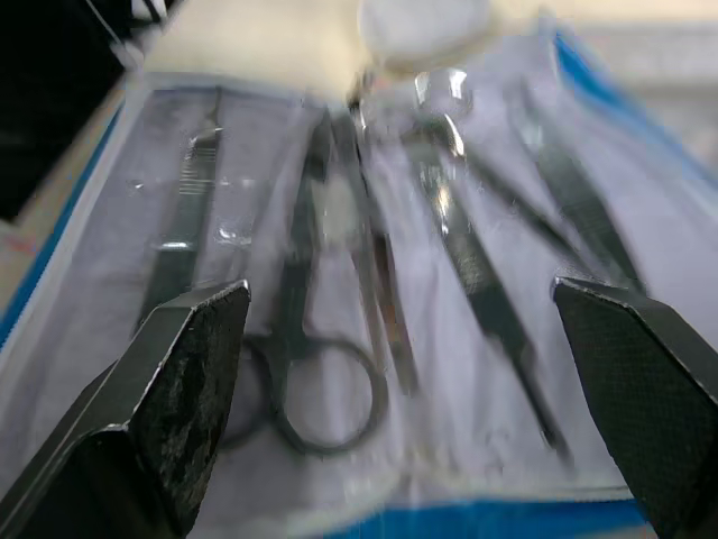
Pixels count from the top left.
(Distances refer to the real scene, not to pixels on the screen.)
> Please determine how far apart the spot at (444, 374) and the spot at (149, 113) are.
about 130 millimetres
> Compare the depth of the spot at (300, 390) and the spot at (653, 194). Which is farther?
the spot at (653, 194)
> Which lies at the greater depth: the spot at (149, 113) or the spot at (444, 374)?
the spot at (149, 113)
